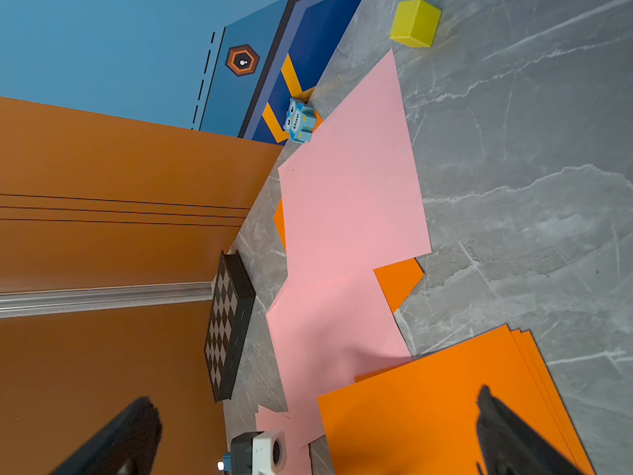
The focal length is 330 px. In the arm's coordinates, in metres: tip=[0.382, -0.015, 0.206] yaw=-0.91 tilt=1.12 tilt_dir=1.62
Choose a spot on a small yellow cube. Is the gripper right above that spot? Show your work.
Small yellow cube: pixel (415, 23)
Spot straight below the gripper: (600, 336)
Error right in the picture ≈ -0.108 m
Error up in the picture ≈ 0.237 m
Picture right, in the arm's axes = (cos(yaw), sin(yaw)) = (cos(-0.91), sin(-0.91)) = (0.614, -0.790)
Picture up, in the arm's axes = (-sin(yaw), cos(yaw)) = (0.790, 0.614)
Move = error right × picture right + error up × picture up = -0.108 × (0.614, -0.790) + 0.237 × (0.790, 0.614) = (0.121, 0.231) m
New position = tip + move = (0.382, -0.015) + (0.121, 0.231) = (0.503, 0.216) m
Distance to move = √(0.121² + 0.231²) = 0.261 m
Lined up (within 0.02 m)? 0.261 ≥ 0.02, so no
